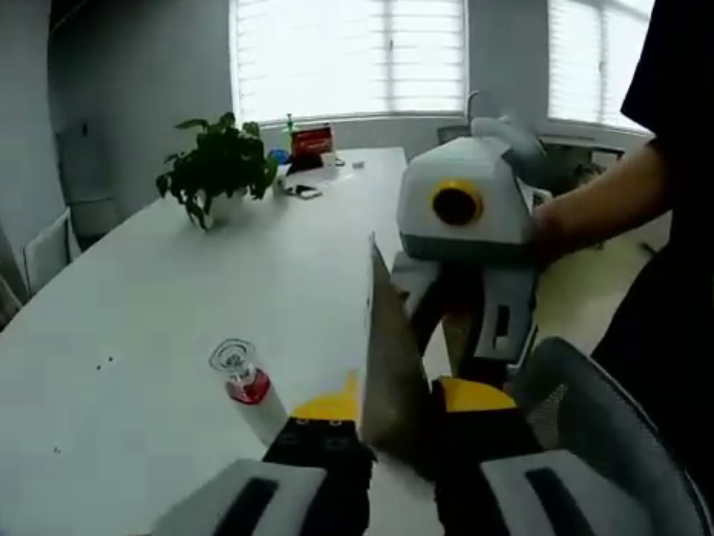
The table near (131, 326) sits 553 mm from the camera.
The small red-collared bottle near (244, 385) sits 272 mm from the camera.
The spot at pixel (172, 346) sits 509 mm from the camera.
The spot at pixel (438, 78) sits 2053 mm from the camera.
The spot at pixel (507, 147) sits 149 mm from the camera.
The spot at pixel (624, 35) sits 1526 mm from the camera.
